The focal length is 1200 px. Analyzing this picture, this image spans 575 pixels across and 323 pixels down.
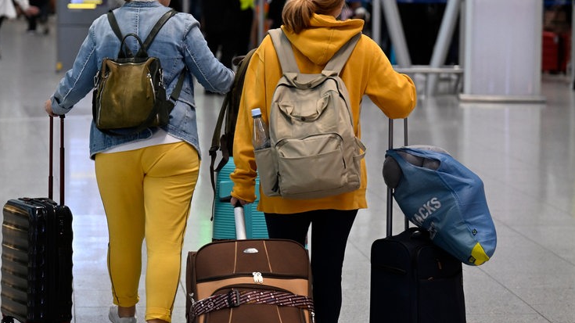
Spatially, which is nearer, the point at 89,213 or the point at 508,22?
the point at 89,213

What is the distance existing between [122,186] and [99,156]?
14cm

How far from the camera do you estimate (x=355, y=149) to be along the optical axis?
372 centimetres

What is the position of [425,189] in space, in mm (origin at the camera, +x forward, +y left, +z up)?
(4002, -459, -94)

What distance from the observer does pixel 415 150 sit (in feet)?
13.2

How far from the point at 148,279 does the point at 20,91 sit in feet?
34.8

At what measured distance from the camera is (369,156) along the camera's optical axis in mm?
9635

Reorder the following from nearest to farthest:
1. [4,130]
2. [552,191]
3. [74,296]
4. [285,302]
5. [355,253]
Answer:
[285,302] → [74,296] → [355,253] → [552,191] → [4,130]

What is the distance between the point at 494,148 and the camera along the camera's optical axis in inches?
399

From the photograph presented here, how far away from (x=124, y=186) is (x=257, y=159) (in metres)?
0.82

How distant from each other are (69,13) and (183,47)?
523 inches

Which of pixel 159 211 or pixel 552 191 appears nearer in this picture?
pixel 159 211

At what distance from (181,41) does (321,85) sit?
0.81m

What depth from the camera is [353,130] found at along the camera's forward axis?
12.2ft

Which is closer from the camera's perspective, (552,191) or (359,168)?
(359,168)

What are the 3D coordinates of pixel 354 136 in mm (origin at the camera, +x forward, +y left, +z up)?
(3729, -209, 78)

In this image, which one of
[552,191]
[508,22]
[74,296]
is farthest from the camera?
[508,22]

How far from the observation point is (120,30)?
4311 mm

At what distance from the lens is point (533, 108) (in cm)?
1336

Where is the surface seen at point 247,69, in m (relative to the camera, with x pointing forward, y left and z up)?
(3.99, 0.13, 0.31)

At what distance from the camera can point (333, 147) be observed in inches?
143

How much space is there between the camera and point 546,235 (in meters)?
6.78

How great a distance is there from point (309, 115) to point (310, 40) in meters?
0.29
